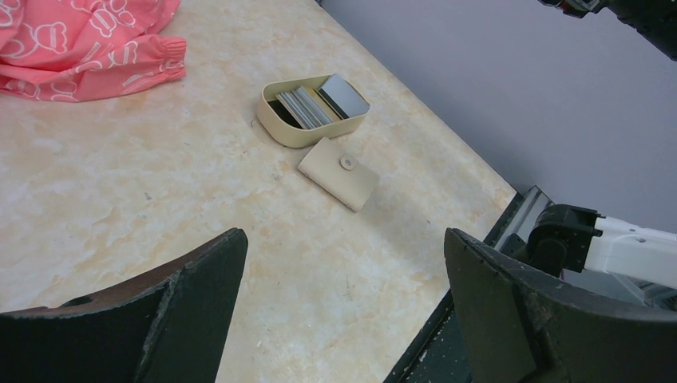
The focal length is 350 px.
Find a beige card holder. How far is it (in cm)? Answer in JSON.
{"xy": [330, 167], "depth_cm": 48.4}
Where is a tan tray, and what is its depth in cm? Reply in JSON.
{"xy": [294, 137], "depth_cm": 48.2}
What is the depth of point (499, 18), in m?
0.687
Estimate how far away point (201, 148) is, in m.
0.437
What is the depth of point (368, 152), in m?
0.581
